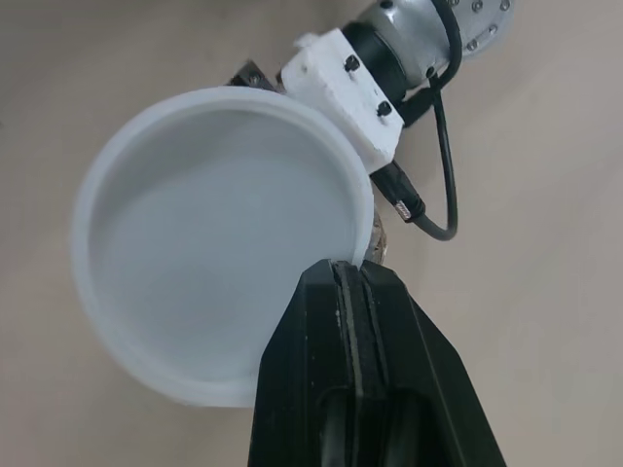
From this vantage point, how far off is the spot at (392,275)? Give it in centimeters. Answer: approx. 8.2 cm
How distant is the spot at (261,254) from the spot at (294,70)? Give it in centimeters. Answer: approx. 7.1 cm
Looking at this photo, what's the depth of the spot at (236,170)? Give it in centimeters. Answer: approx. 10.1 cm
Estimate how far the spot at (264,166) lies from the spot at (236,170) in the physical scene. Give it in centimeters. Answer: approx. 0.8 cm
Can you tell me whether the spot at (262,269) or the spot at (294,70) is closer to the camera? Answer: the spot at (262,269)
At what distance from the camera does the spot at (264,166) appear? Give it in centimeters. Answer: approx. 10.1 cm
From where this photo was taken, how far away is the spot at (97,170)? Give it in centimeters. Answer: approx. 8.4 cm
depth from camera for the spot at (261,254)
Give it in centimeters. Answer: approx. 10.3 cm
